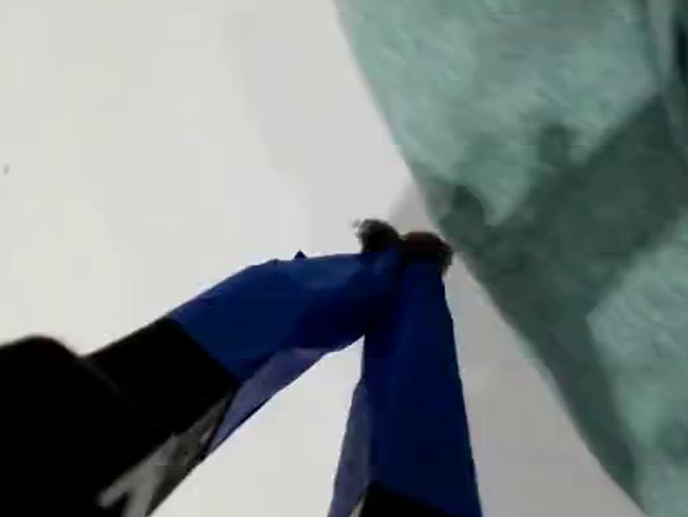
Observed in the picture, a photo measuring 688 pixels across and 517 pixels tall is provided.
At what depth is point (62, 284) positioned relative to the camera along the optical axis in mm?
250

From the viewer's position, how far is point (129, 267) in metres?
0.233

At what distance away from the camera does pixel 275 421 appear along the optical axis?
0.205 meters

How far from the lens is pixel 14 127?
25.8 cm

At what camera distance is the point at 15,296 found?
0.870 ft

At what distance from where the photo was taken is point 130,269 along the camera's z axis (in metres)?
0.232

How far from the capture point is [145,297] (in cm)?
22.9

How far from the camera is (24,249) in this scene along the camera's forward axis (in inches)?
10.26

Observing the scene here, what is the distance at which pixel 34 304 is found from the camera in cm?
26.0
